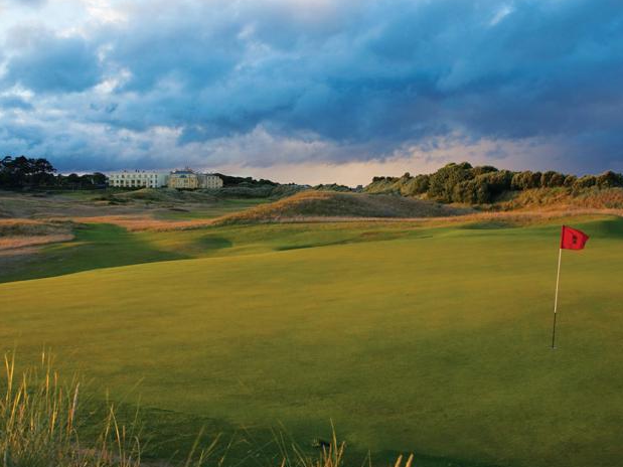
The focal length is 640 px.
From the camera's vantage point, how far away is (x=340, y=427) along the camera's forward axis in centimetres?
639

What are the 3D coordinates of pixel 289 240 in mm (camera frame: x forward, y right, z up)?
(34478, -1206, -349)

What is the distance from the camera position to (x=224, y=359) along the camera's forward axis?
8.41 meters

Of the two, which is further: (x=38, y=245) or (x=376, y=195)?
(x=376, y=195)

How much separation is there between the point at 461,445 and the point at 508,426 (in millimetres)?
643

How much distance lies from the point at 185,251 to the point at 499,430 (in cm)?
2755

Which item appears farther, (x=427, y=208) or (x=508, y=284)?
(x=427, y=208)

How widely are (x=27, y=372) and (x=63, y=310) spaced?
200 inches

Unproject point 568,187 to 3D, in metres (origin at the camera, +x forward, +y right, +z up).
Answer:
(66.28, 26.27, 4.72)

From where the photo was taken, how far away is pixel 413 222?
38.9m

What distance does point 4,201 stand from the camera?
216 feet

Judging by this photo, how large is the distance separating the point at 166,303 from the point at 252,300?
175cm

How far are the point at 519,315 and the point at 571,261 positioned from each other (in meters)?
8.03

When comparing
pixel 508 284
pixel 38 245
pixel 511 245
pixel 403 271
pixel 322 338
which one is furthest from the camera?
pixel 38 245

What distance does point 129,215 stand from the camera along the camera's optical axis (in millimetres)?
60554

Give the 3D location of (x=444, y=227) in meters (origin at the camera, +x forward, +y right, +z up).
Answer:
(35.15, 7.24, 0.31)

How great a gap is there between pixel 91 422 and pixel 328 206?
44289mm

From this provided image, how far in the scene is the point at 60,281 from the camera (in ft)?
63.3

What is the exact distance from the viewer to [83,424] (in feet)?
20.5

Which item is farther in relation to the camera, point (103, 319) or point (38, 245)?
point (38, 245)

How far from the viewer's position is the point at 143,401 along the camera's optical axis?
273 inches

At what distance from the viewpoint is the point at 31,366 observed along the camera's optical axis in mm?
8206

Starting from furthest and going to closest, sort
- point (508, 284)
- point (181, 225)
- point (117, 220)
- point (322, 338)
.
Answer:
point (117, 220), point (181, 225), point (508, 284), point (322, 338)
